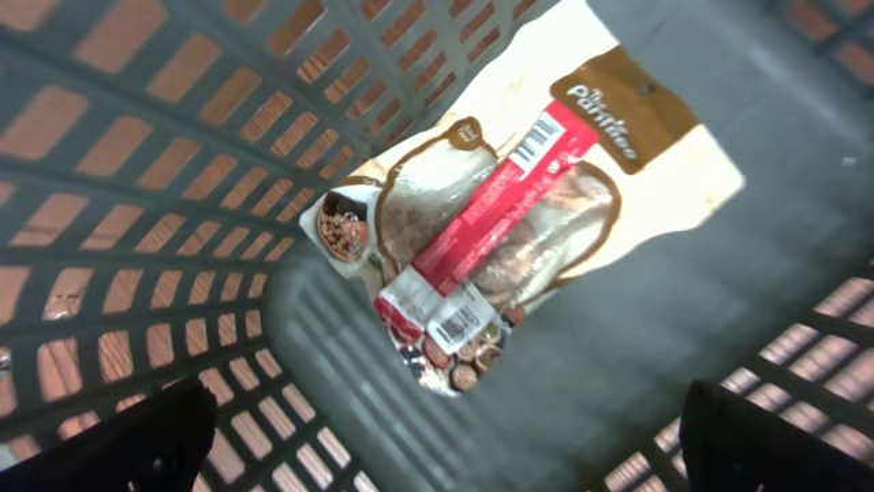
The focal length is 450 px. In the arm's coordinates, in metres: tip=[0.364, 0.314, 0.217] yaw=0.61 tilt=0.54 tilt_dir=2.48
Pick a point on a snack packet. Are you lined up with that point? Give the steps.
Snack packet: pixel (508, 217)
Where the gripper would land: (484, 322)
Offset right in the image ~ 0.013 m
Offset up in the image ~ 0.059 m
Image right, in the arm's axes = (cos(yaw), sin(yaw)) = (cos(0.61), sin(0.61)) = (0.820, 0.573)
Image up, in the arm's axes = (-sin(yaw), cos(yaw)) = (-0.573, 0.820)
Move = offset right * image right + offset up * image up = 0.013 * (0.820, 0.573) + 0.059 * (-0.573, 0.820) = (-0.023, 0.056) m
Target = tip + move = (0.364, 0.314) + (-0.023, 0.056) = (0.341, 0.370) m
Distance to move = sqrt((-0.023)**2 + 0.056**2) = 0.061 m
Lined up (within 0.02 m)? 0.061 >= 0.02, so no
